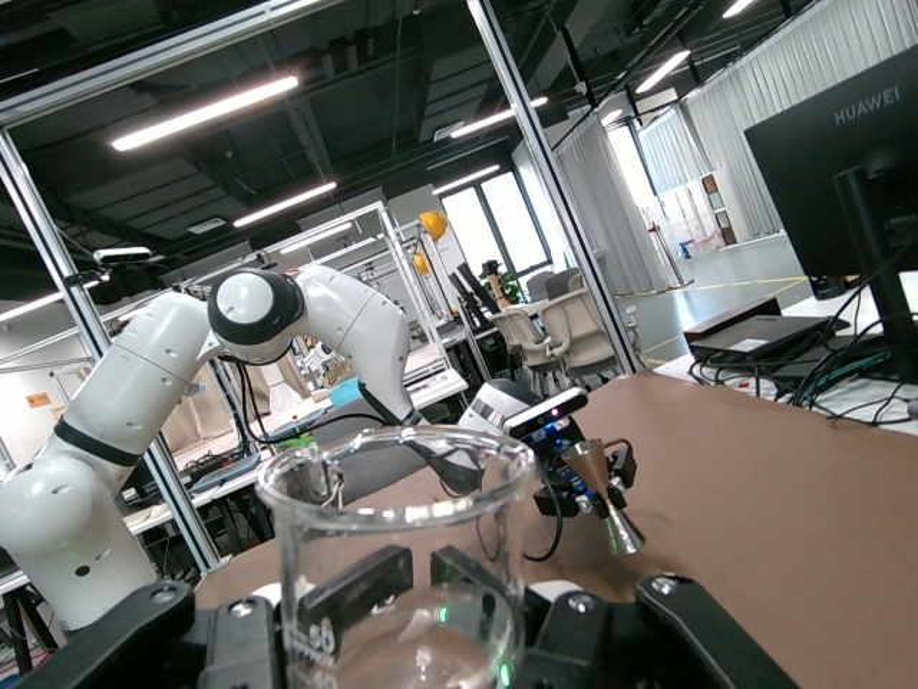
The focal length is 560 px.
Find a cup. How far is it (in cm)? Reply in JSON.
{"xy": [403, 584], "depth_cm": 9.2}
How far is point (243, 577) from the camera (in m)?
1.193
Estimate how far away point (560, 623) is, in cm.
10.6
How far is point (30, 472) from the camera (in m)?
0.597
